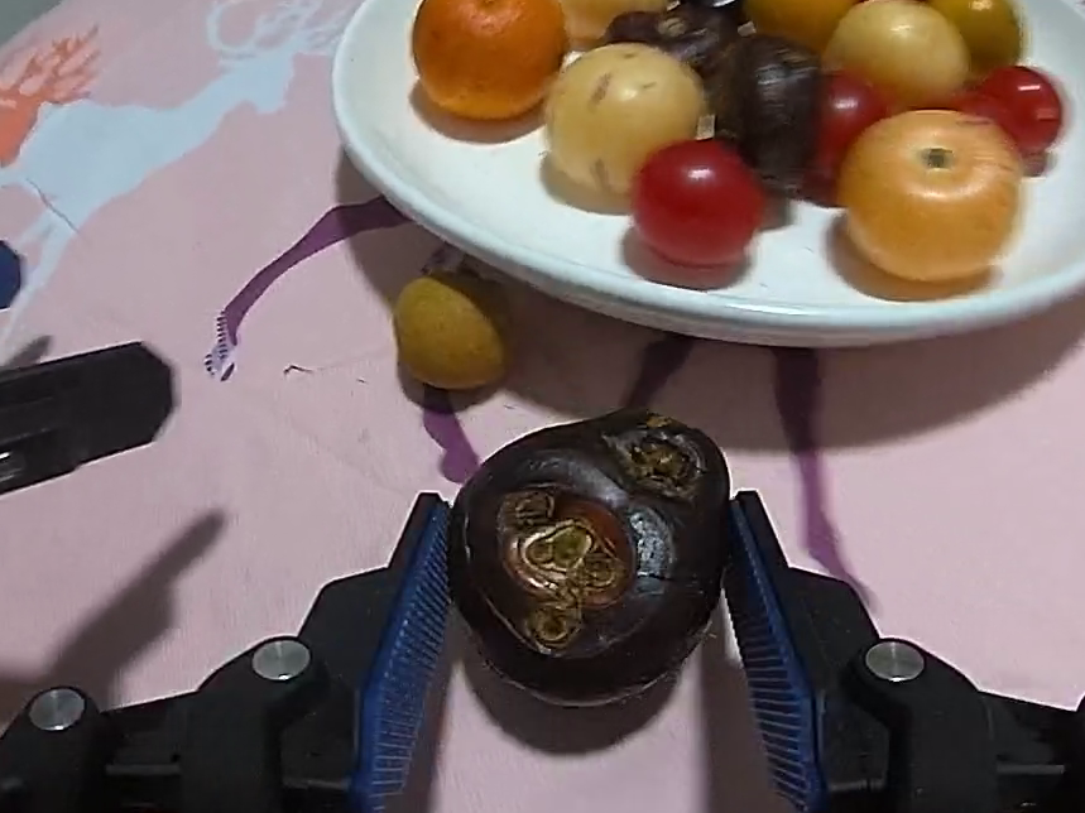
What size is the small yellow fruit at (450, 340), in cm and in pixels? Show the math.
Physical span ≈ 2.4 cm
Edge pixels: (450, 284), (450, 391)
Apparent span = 391 - 284 = 107 px
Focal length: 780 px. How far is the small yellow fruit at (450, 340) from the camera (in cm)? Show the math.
Distance from the camera = focal length * physical span / apparent span = 780 * 2.4 / 107 = 17.5 cm
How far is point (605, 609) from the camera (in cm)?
10.4
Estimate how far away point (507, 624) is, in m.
0.106
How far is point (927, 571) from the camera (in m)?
0.139
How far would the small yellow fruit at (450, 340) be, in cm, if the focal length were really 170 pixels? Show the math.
Distance from the camera = focal length * physical span / apparent span = 170 * 2.4 / 107 = 3.8 cm
